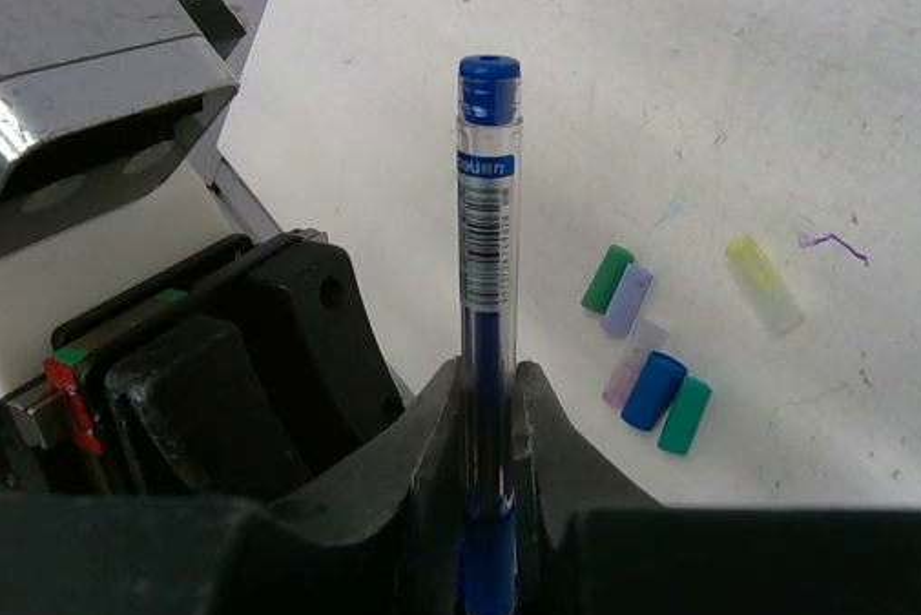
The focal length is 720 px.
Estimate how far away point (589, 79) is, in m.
0.35
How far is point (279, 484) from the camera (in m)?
0.14
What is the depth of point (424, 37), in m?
0.44
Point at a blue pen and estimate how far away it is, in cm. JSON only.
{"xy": [489, 79], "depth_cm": 9.3}
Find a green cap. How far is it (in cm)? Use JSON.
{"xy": [692, 400], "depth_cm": 28.6}
